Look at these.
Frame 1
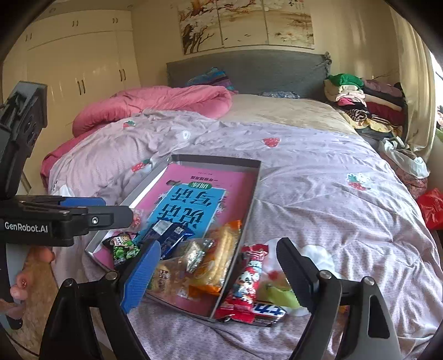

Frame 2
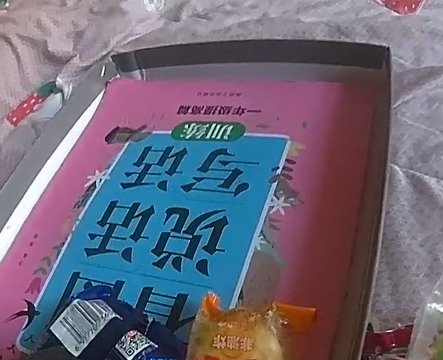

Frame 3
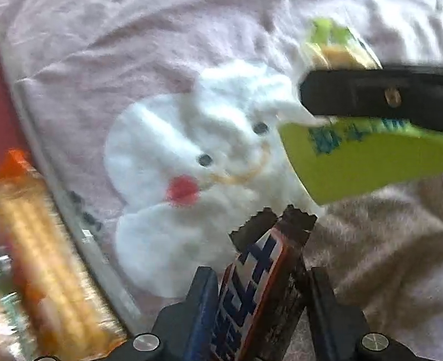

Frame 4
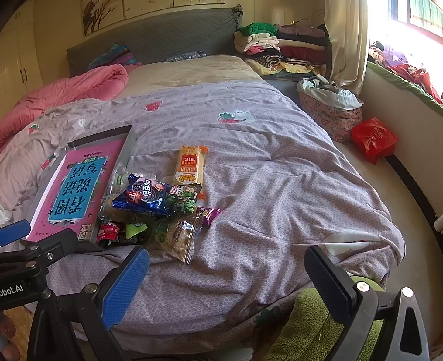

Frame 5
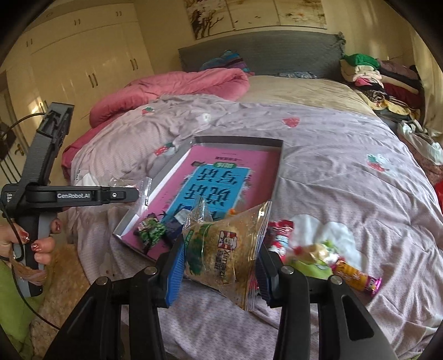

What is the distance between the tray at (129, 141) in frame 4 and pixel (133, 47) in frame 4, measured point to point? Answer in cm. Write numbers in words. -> One hundred ninety-nine centimetres.
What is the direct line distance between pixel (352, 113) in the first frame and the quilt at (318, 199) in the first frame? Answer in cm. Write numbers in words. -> One hundred forty-five centimetres.
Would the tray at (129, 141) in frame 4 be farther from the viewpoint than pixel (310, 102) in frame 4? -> No.
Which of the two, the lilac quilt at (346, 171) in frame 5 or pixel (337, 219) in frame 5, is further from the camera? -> The lilac quilt at (346, 171) in frame 5.
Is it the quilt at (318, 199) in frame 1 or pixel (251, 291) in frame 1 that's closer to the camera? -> Pixel (251, 291) in frame 1.
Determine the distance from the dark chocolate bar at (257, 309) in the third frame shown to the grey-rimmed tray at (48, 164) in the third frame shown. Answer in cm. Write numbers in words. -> Fourteen centimetres.
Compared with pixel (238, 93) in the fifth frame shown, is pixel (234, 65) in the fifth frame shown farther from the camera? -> Yes.
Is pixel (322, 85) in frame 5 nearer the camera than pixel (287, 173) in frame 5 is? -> No.
